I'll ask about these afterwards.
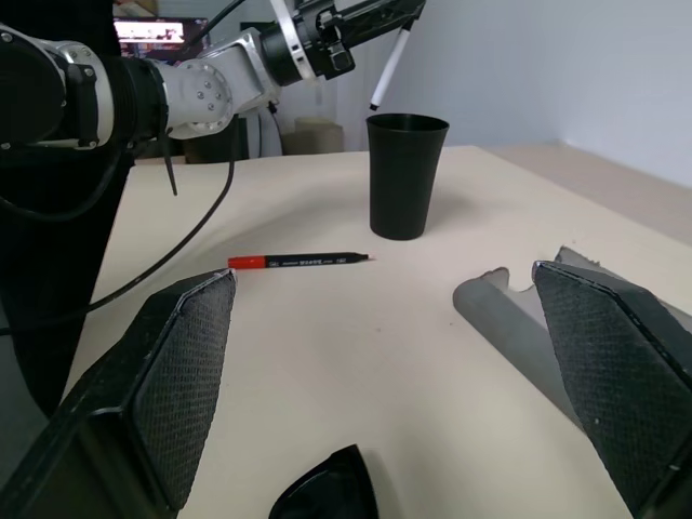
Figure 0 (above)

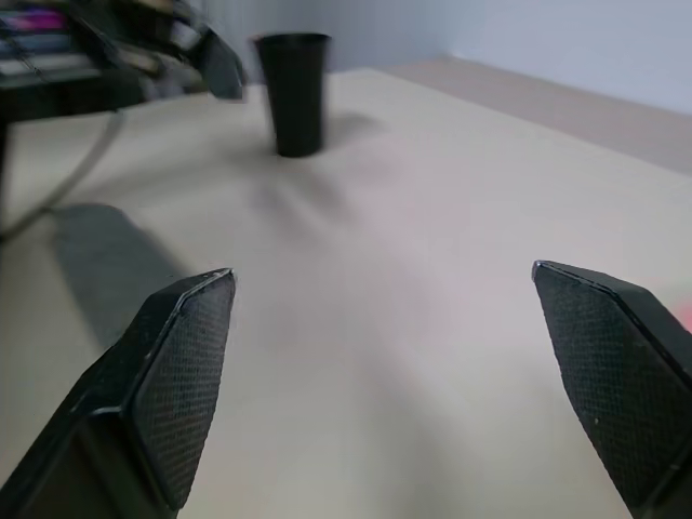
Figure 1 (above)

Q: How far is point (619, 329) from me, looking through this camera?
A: 2.8in
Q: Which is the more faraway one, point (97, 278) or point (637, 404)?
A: point (97, 278)
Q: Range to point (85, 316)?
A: 10.8in
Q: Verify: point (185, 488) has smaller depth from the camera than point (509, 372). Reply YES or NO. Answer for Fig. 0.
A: YES
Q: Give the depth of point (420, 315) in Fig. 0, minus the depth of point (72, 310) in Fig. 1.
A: 2.1in
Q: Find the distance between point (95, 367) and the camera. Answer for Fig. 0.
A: 2.5in
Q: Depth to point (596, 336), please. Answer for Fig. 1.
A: 3.0in
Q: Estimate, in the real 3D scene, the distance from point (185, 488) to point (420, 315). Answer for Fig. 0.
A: 10.9in
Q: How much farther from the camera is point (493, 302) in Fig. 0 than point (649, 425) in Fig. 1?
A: 9.3in
